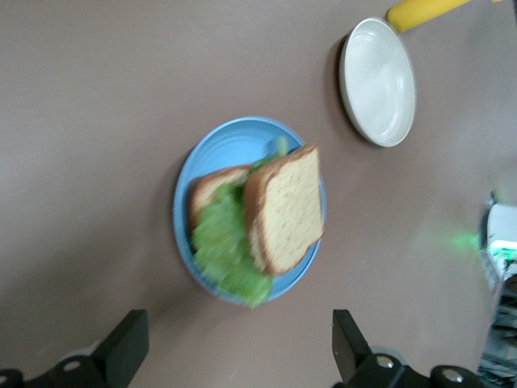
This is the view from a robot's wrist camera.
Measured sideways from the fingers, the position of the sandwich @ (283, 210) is 0.031 metres to the right.
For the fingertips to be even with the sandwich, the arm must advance 0.140 metres.
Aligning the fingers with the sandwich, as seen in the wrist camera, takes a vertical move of 0.038 metres up.
